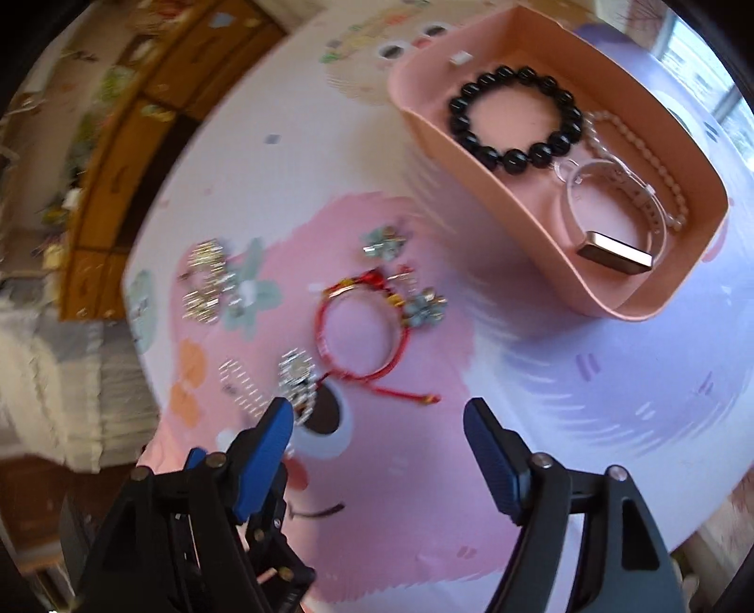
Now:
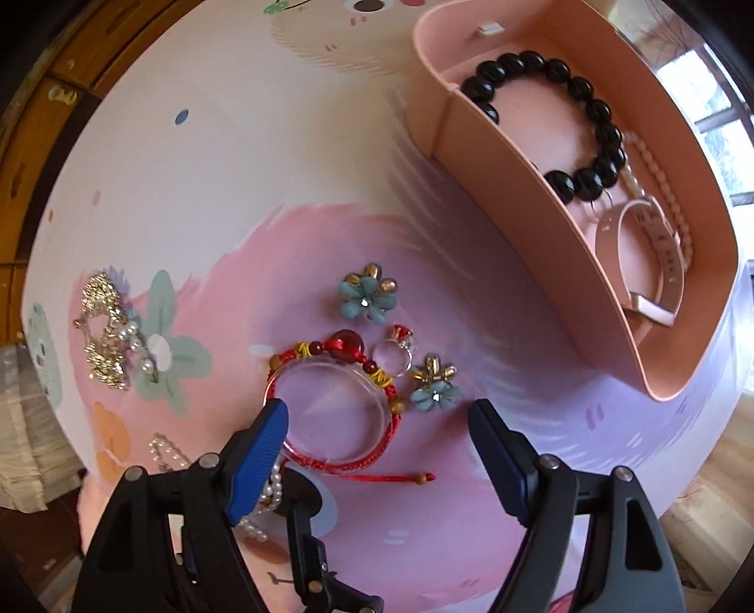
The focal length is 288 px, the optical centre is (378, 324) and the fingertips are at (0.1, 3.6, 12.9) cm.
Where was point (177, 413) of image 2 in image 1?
[250, 339]
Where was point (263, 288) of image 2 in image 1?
[322, 245]
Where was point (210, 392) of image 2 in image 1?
[277, 319]
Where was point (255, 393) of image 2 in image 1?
[309, 317]
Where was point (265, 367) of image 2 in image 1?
[318, 298]
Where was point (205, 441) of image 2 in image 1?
[266, 359]
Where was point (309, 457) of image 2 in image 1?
[341, 369]
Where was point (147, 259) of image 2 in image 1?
[246, 230]
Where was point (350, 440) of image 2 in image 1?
[372, 353]
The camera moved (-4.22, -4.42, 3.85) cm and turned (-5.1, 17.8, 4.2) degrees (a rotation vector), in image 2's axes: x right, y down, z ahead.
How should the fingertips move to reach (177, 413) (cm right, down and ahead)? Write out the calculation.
In image 1: (250, 339)
Lens distortion: too large to triangulate
Depth by eye ≈ 12.2 cm
Right of the camera ≈ -10.8 cm
Down from the camera ≈ 4.8 cm
From the fingertips = (right, down, depth) - fingertips = (-10.8, 4.8, 12.2) - (0.1, 3.6, 12.9) = (-10.9, 1.2, -0.7) cm
Between the fingers? no
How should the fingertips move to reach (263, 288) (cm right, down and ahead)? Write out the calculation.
In image 1: (322, 245)
Lens distortion: small
Without the rotation = (322, 245) rotated by (5.1, -17.8, -4.2) degrees = (208, 213)
Parallax in y = 213 - 288 = -75 px
Pixels from centre = 213 - 324 = -111 px
Depth = (focal length * move down - pixels from centre * move ahead) / parallax = (288 * (-4.42) - (-111) * 3.85) / (-75) = (-1272.96 - (-427.35)) / (-75) = -845.61 / (-75) = 11.3 cm
Right of the camera ≈ -4.7 cm
Down from the camera ≈ -1.5 cm
From the fingertips = (right, down, depth) - fingertips = (-4.7, -1.5, 11.3) - (0.1, 3.6, 12.9) = (-4.8, -5.1, -1.6) cm
Between the fingers? no
